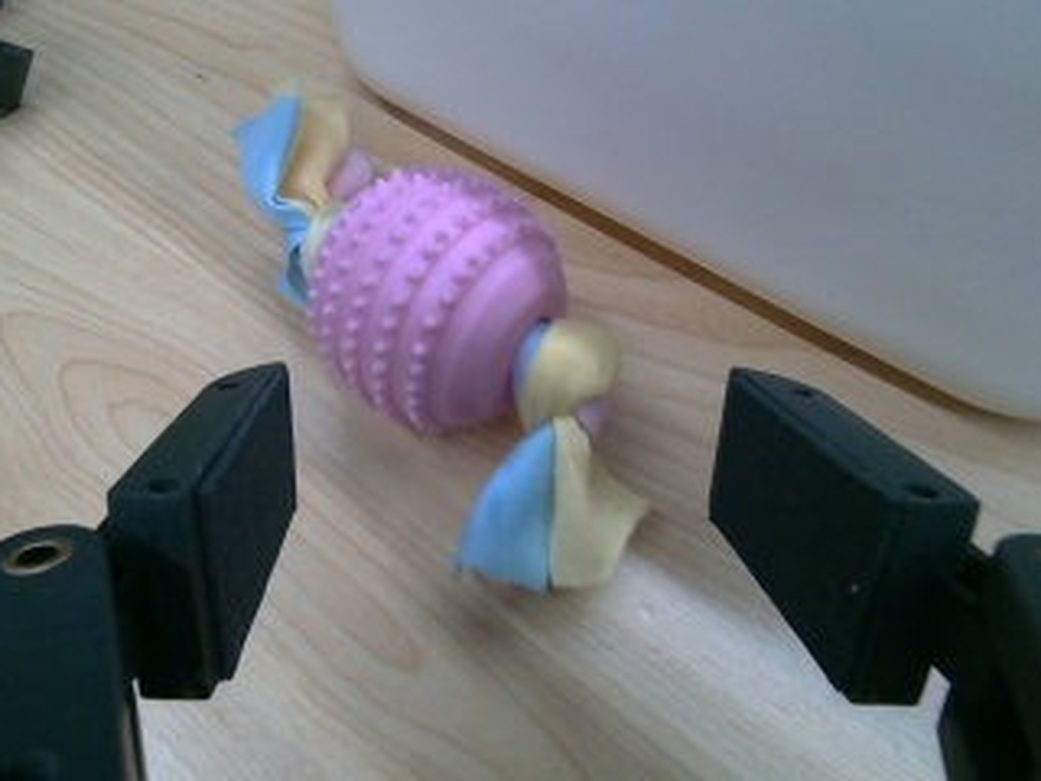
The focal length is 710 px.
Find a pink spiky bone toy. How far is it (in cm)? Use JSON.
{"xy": [421, 278], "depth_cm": 13.3}
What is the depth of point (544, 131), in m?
0.189
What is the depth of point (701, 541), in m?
0.158
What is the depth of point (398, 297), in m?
0.133
